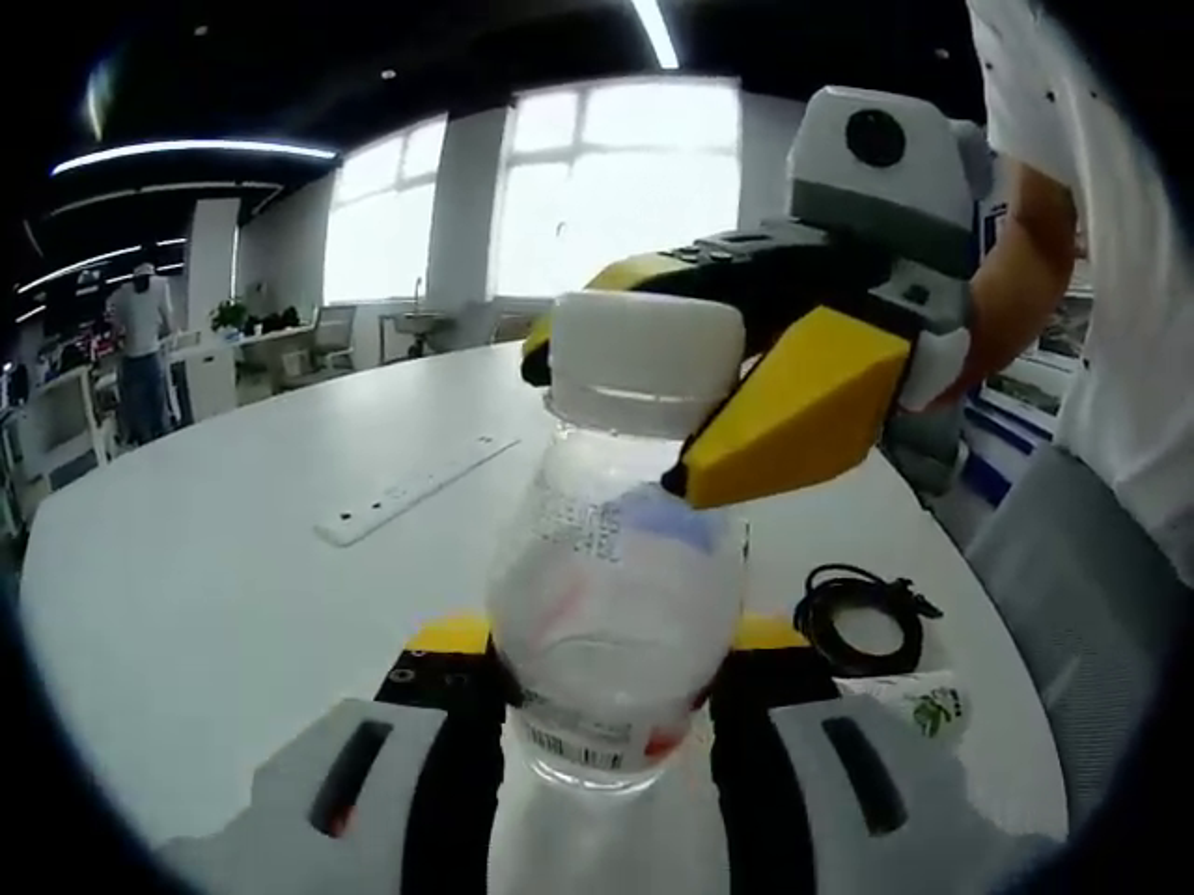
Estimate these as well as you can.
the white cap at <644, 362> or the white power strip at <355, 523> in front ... white cap
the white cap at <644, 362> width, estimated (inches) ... 1
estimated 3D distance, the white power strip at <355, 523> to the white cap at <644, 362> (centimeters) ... 33
